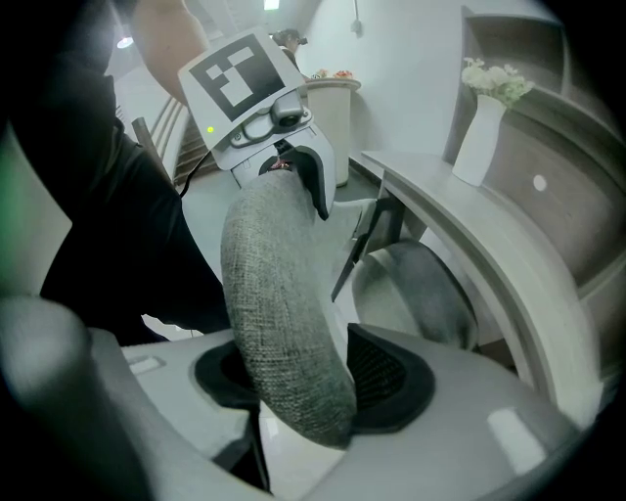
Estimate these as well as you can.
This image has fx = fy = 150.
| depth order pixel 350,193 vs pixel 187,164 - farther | pixel 187,164 |
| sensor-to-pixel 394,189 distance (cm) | 37.3 |
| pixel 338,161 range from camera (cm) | 103.1 |
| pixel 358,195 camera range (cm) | 107.2 |
